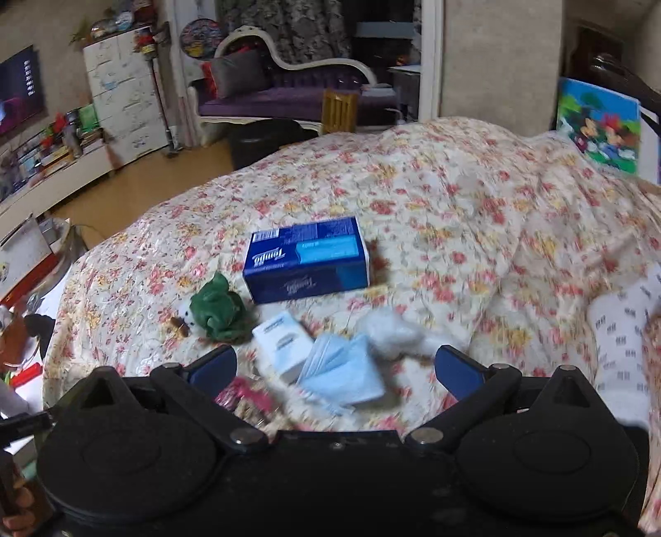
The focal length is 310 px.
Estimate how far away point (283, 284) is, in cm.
37.8
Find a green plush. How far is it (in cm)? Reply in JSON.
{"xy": [217, 310], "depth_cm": 33.0}
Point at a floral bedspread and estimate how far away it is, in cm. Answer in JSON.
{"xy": [455, 207], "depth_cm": 52.7}
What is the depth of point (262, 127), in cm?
136.0
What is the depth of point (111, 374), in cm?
6.9
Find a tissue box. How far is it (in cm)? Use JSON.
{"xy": [306, 260], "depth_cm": 36.4}
